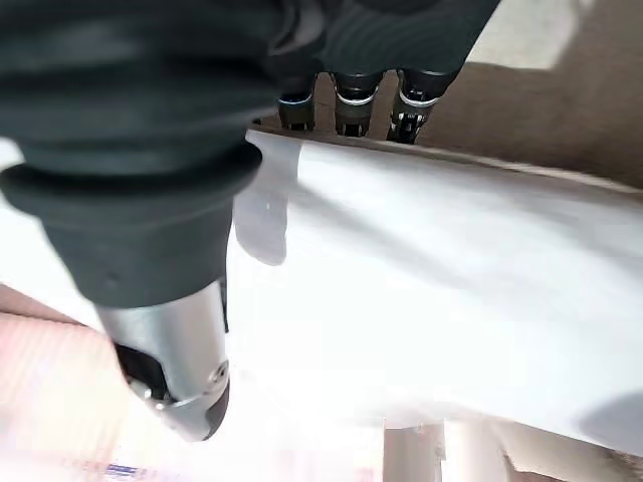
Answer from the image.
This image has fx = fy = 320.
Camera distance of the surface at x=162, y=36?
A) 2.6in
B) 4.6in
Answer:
B
